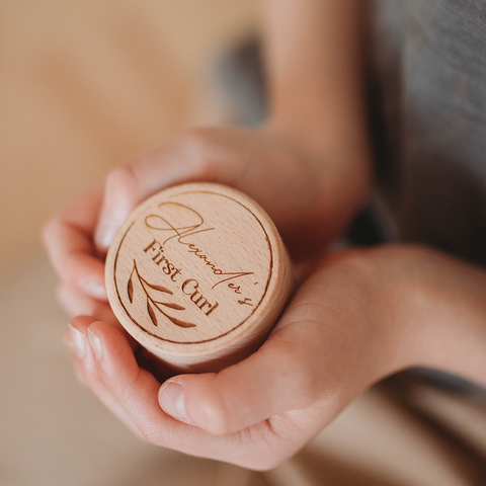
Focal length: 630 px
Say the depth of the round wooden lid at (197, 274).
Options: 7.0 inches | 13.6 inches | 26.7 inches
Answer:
7.0 inches
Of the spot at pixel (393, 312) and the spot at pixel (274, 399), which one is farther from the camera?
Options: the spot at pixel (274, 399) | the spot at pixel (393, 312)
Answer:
the spot at pixel (393, 312)
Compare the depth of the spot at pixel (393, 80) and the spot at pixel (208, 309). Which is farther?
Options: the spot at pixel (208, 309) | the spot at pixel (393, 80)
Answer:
the spot at pixel (393, 80)
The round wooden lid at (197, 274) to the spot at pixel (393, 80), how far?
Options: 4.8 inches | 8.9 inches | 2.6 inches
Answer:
4.8 inches
